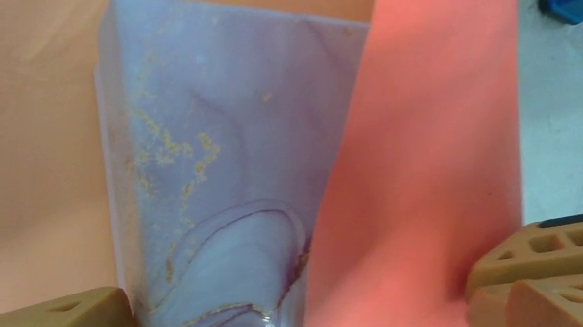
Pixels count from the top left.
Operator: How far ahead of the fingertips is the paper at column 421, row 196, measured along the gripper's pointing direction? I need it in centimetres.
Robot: 3.6 centimetres forward.
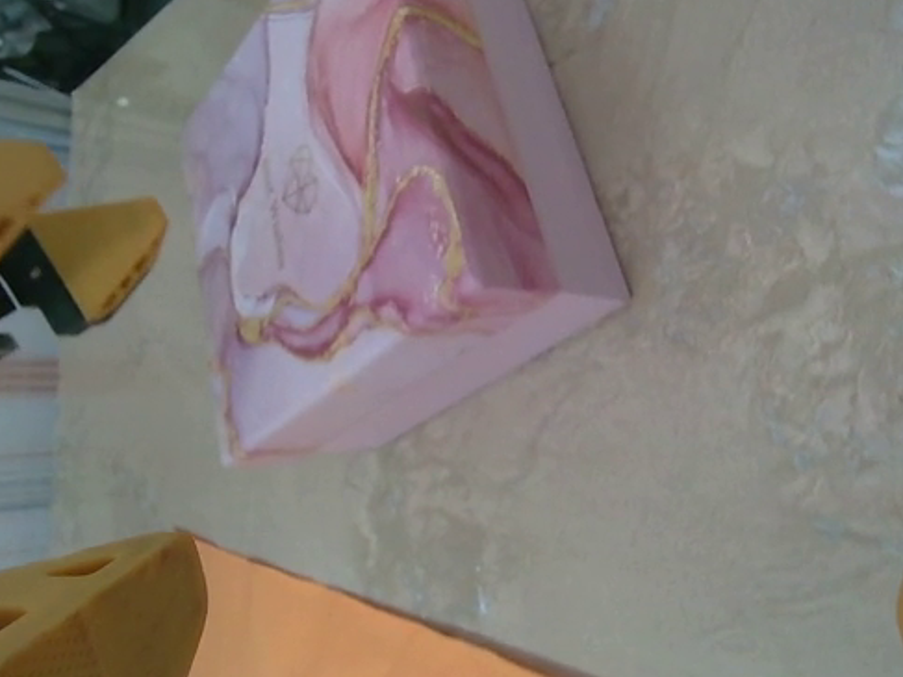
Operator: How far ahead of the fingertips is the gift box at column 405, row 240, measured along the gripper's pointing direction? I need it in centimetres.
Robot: 11.8 centimetres forward.
